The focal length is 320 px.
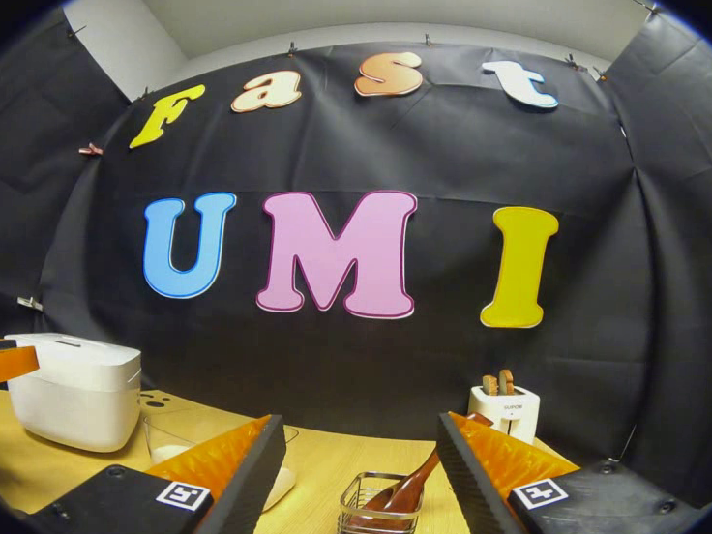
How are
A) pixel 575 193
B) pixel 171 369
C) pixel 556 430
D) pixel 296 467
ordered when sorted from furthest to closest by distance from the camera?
pixel 171 369 → pixel 575 193 → pixel 556 430 → pixel 296 467

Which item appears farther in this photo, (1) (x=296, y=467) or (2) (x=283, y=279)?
(2) (x=283, y=279)

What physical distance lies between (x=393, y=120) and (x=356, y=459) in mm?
929

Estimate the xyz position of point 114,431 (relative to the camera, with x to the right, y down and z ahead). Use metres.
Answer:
(-0.362, 0.270, 0.288)

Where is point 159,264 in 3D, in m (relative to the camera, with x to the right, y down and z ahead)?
(-0.538, -0.015, 0.723)

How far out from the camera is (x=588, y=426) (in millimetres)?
485

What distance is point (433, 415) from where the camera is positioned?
24.95 inches

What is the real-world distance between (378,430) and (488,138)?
0.886 meters

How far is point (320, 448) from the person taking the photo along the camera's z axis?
0.550 metres

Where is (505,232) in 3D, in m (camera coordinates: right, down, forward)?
(0.338, -0.092, 0.640)

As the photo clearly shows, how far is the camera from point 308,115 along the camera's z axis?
79.6 centimetres

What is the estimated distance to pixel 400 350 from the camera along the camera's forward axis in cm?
65.7

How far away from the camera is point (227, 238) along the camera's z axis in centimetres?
72.6

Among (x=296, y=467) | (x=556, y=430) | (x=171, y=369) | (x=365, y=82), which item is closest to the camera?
(x=296, y=467)

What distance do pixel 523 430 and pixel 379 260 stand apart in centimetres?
49.7

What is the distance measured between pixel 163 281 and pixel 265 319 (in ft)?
1.054

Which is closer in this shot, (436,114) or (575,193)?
(575,193)

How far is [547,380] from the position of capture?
0.575 meters

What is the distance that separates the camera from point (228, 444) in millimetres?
99

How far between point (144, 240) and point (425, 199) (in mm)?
774

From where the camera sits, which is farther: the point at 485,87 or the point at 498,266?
the point at 485,87

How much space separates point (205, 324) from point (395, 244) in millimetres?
522

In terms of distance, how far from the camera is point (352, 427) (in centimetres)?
66.3
